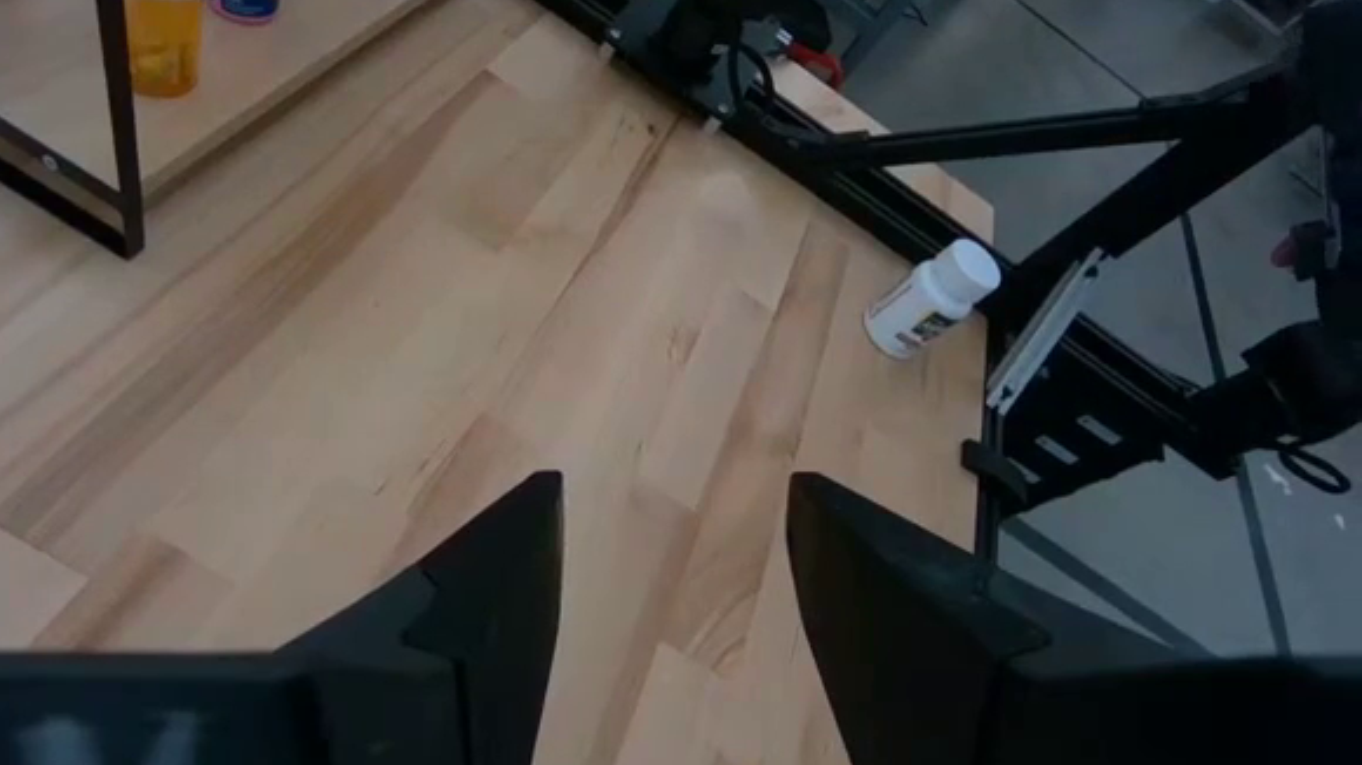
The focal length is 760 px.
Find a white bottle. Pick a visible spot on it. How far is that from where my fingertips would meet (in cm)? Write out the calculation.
Where the fingertips would meet: at (686, 513), depth ≈ 11.0 cm
White bottle: at (928, 299), depth ≈ 55.4 cm
Forward = object depth − fingertip depth = 55.4 − 11.0 = 44.4 cm
Right of the fingertips ≈ 21.8 cm
Down from the fingertips ≈ -7.9 cm
Total distance = √(forward² + right² + down²) = √(44.4² + 21.8² + (-7.9)²) = 50.1 cm
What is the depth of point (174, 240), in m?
0.39
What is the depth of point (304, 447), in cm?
36.1
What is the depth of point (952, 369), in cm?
62.7
